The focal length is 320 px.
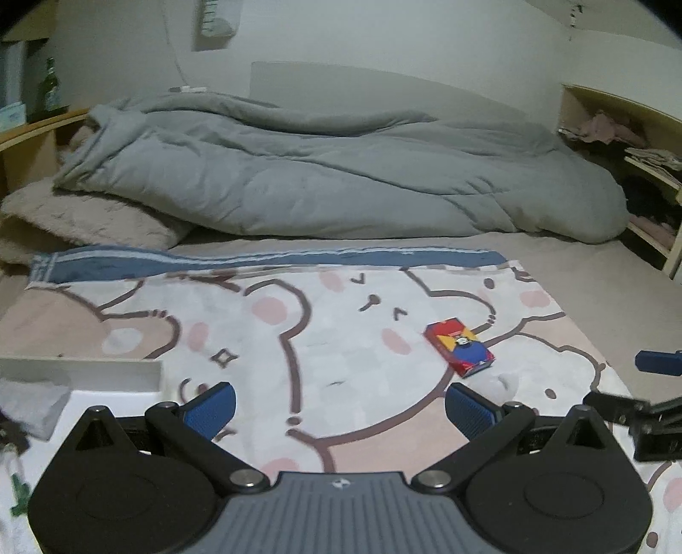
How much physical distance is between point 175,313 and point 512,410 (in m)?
0.423

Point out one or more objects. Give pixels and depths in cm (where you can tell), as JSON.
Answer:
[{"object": "white tray", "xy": [81, 369], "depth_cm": 26.7}, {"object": "grey cloth", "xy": [30, 405]}]

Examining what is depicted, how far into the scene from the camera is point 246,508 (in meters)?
0.047

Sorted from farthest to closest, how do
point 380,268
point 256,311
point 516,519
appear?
point 380,268 → point 256,311 → point 516,519

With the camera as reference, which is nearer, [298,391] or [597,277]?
[298,391]

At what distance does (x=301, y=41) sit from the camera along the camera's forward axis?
787mm

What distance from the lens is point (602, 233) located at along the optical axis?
82.7cm

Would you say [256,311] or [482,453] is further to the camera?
[256,311]

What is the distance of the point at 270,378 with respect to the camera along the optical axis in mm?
348

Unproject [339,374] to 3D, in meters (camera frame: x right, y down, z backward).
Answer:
(-0.001, 0.072, -0.362)

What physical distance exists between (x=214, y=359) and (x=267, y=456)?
144 millimetres

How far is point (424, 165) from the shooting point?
0.699 m

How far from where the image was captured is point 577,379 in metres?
0.367

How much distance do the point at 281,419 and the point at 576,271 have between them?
0.803 meters

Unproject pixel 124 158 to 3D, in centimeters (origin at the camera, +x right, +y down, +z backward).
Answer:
(-40.1, -28.6, -44.0)

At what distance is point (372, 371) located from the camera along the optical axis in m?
0.371

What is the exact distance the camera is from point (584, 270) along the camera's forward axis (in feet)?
2.227

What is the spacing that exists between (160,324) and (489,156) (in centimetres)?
101.8
